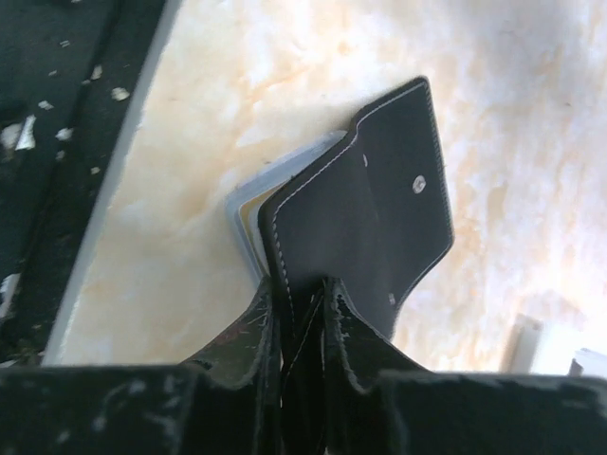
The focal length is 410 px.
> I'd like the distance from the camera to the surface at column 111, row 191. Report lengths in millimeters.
131 mm
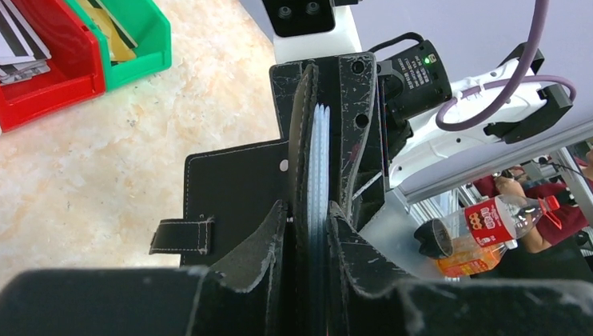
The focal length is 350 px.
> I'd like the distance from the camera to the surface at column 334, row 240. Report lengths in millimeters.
100 mm
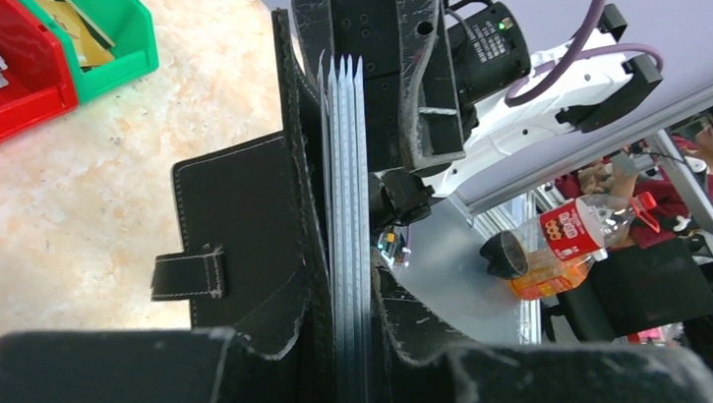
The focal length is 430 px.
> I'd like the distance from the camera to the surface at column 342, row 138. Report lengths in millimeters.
114 mm
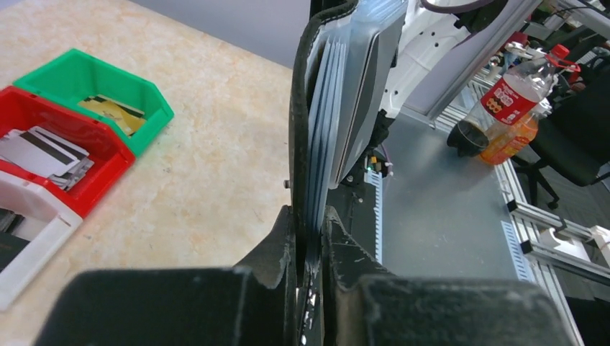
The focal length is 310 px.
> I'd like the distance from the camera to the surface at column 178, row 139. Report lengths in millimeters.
576 mm
